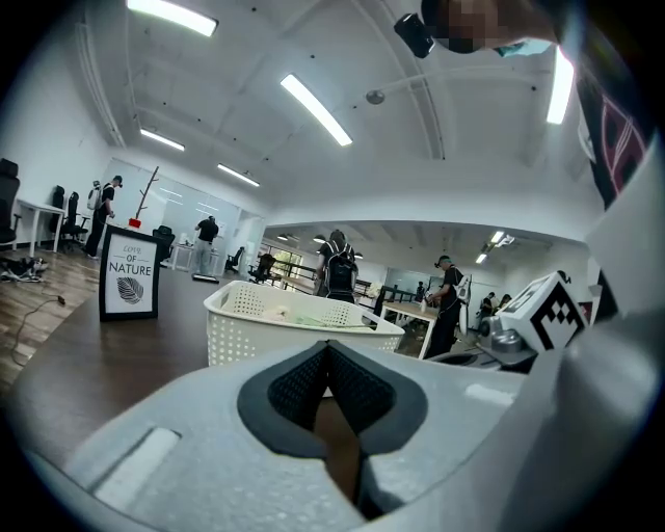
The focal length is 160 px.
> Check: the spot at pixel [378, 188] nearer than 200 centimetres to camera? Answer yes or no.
no
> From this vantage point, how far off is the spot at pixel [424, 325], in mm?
3722
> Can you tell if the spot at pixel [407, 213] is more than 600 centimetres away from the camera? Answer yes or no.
no
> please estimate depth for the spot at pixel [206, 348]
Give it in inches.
10.4
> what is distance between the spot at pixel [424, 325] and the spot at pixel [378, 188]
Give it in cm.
366.8
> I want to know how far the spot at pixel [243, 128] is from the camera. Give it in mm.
2721
